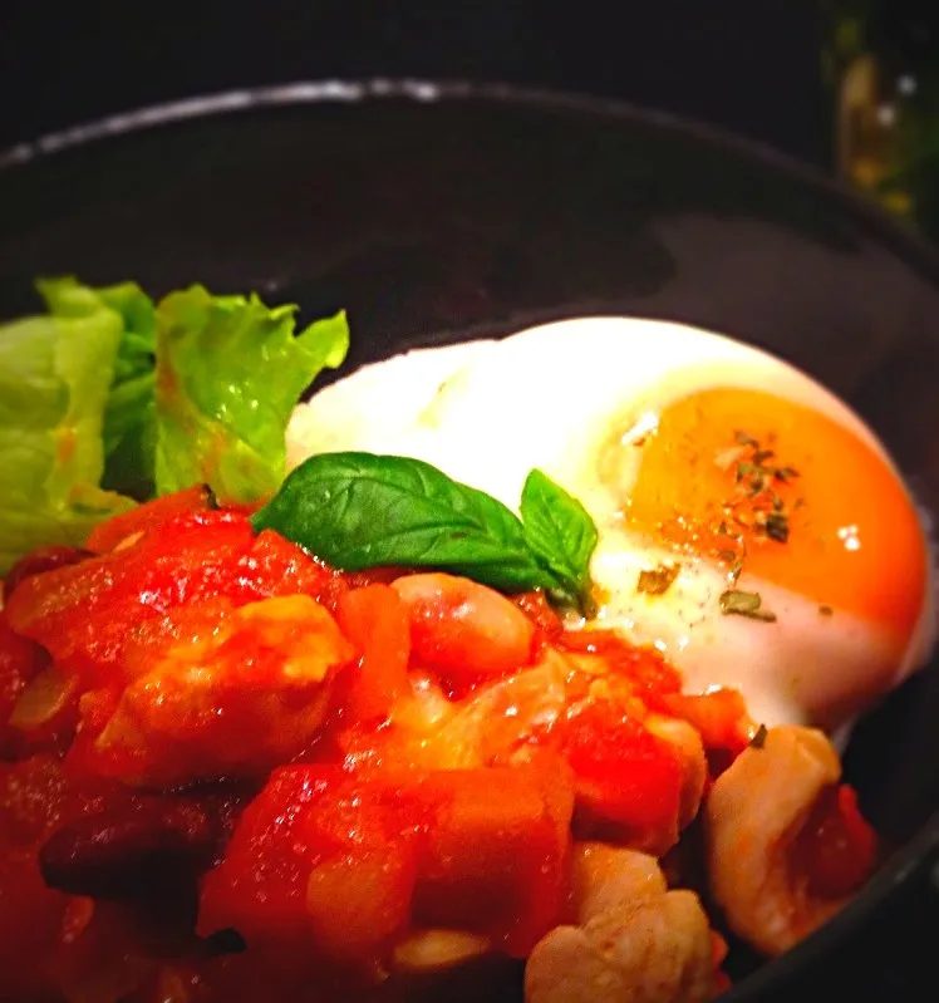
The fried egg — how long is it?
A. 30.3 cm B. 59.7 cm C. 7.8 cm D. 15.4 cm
C.
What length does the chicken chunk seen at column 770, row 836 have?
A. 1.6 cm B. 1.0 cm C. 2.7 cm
C.
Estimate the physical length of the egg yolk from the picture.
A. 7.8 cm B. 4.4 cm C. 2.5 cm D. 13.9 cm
B.
